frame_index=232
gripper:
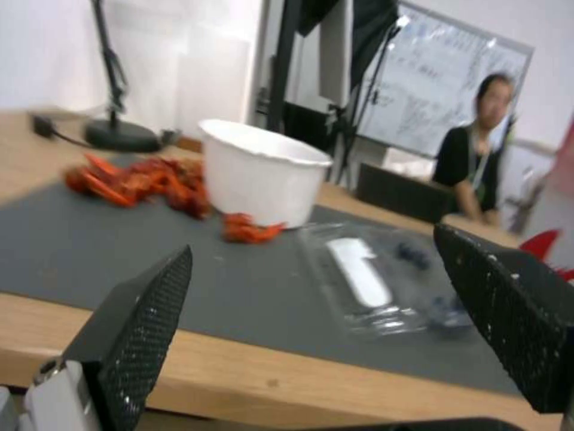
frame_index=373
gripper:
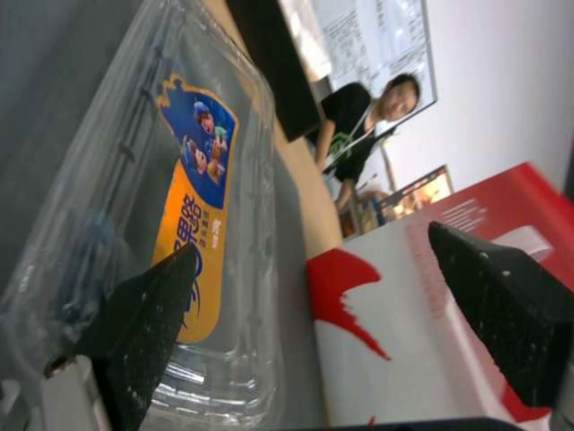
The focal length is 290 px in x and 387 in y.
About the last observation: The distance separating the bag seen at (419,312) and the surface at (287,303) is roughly 14.0 cm.
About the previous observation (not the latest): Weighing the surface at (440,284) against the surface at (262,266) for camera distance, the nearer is the surface at (262,266).
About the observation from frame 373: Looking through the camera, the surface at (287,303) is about 31.2 cm away.
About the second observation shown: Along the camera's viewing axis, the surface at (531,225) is 28.3 cm out.
